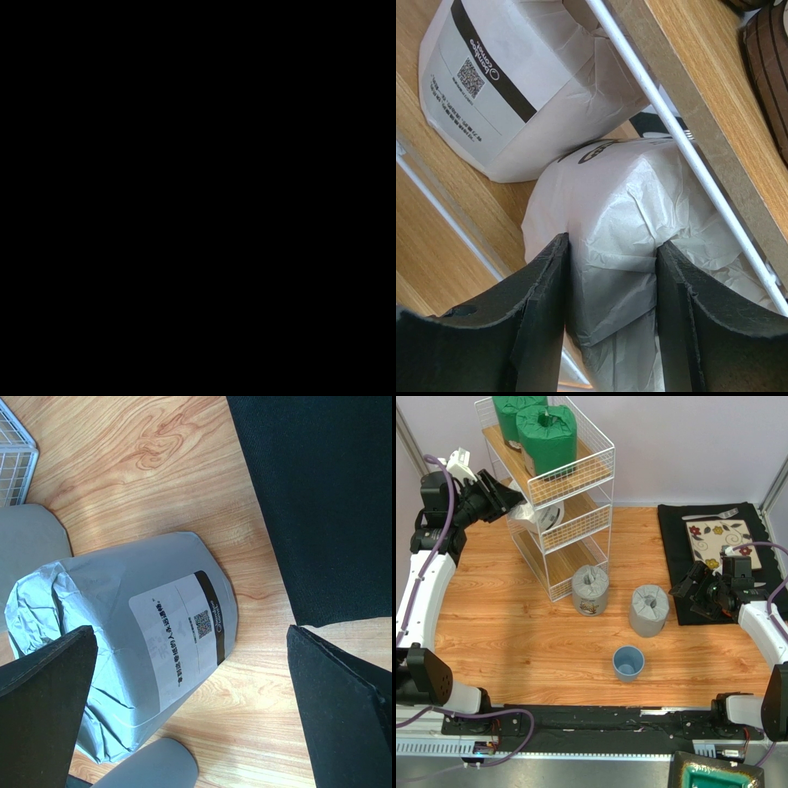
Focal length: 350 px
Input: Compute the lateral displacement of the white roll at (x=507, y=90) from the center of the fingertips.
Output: 4.8 centimetres to the left.
